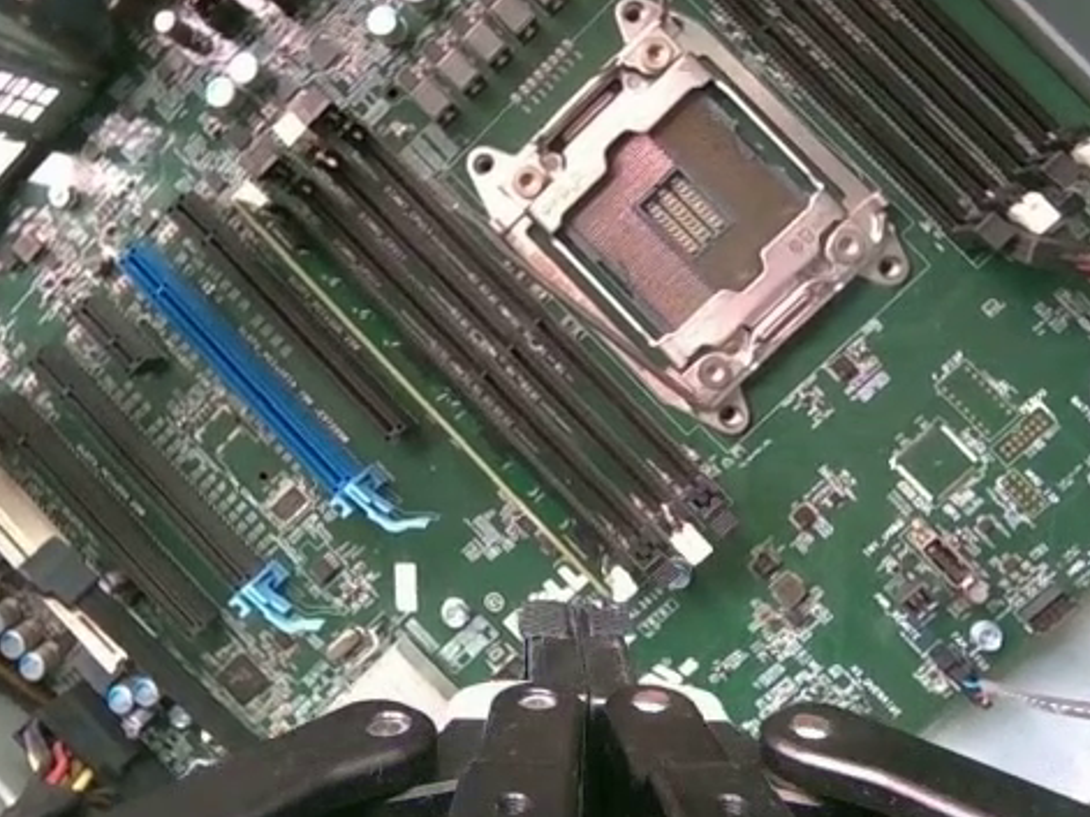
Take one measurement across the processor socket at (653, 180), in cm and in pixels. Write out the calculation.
Real size: about 8.4 cm
Endpoints: (571, 100), (801, 325)
Size in pixels = sqrt((801 - 571)^2 + (325 - 100)^2) = 322 px
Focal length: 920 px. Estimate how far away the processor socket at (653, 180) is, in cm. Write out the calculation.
Distance = focal length * real size / size in pixels = 920 * 8.4 / 322 = 24.0 cm
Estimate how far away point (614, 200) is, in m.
0.24
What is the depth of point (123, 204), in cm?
26.4
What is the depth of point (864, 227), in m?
0.23
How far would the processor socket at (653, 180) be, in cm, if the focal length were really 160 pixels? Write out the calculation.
Distance = focal length * real size / size in pixels = 160 * 8.4 / 322 = 4.2 cm
